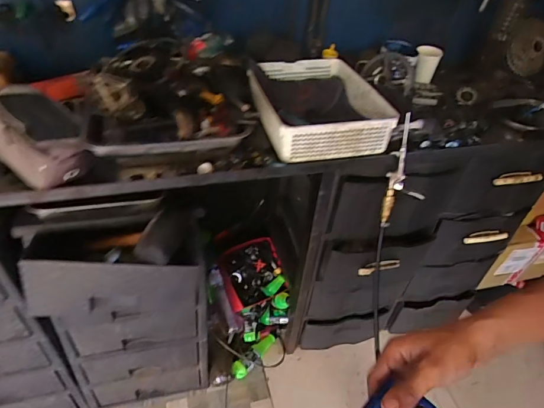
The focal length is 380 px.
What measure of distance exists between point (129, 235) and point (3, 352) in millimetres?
463

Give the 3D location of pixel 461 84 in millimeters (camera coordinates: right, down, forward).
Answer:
(541, -340, 1089)

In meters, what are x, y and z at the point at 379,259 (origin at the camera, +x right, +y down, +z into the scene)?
(0.280, 0.146, 0.995)

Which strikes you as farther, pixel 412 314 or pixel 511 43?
pixel 412 314

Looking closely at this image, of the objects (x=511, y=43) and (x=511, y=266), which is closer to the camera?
(x=511, y=43)

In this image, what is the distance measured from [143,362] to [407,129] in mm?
940

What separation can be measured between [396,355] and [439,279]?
3.065 ft

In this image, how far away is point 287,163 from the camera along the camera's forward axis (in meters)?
0.75

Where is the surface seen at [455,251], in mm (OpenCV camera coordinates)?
(540, 139, 1127)

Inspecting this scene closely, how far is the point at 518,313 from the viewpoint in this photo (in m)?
0.41

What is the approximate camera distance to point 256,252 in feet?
4.47

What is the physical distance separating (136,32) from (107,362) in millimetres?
861

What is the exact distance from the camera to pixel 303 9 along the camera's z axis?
97.4cm

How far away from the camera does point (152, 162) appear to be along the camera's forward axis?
740 millimetres

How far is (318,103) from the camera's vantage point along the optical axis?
0.91 metres

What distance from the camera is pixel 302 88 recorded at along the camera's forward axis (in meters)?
0.95

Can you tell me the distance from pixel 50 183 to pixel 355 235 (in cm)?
67.3

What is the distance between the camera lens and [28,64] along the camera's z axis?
0.91 metres

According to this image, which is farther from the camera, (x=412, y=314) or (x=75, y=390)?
(x=412, y=314)

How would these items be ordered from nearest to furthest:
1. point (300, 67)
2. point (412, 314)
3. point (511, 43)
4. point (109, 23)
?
point (109, 23) < point (300, 67) < point (511, 43) < point (412, 314)

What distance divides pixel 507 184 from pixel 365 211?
1.252 ft

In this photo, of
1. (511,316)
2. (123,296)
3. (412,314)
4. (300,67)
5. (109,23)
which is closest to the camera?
(511,316)

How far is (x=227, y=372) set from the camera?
4.123 ft
